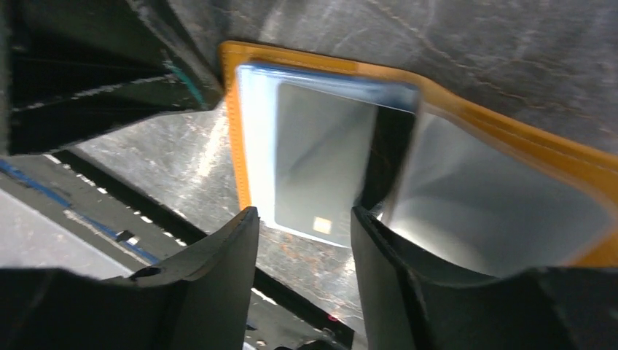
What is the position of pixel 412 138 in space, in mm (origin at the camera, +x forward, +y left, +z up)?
(125, -42, 15)

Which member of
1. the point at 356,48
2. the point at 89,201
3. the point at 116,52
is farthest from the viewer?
the point at 89,201

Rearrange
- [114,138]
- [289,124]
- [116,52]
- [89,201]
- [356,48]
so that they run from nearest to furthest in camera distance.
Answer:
[116,52], [356,48], [289,124], [114,138], [89,201]

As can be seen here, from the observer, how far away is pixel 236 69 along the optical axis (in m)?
0.137

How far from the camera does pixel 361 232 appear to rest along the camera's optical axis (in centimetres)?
11.8

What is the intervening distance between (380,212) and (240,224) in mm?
72

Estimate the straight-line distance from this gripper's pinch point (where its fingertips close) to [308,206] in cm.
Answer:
1.9

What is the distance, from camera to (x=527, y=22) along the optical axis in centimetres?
9.3

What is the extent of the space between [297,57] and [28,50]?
0.082 meters

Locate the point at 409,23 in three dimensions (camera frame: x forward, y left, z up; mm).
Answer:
(104, -34, 51)

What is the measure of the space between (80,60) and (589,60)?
5.88 inches

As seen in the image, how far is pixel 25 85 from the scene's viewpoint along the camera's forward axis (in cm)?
7.9

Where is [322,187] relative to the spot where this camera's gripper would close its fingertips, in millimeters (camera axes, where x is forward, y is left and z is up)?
(7, -9, 12)

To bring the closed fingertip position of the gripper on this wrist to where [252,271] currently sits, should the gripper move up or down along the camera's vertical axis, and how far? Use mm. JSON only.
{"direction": "down", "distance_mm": 21}

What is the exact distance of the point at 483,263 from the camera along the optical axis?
0.488 feet

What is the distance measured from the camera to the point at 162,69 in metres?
0.108

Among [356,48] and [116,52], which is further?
[356,48]

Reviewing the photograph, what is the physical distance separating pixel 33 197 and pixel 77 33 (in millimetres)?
301

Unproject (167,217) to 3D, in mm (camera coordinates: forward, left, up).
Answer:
(250, 111, -33)

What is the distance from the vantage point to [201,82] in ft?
0.403

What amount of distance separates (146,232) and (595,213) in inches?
11.51

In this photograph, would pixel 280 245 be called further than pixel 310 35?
Yes

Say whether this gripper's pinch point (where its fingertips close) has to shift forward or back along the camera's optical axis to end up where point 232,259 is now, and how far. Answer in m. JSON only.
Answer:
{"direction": "back", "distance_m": 0.056}

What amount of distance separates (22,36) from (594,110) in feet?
0.537

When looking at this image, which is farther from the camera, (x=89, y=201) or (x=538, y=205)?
(x=89, y=201)

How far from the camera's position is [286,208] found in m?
0.176

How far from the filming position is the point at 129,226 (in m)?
0.274
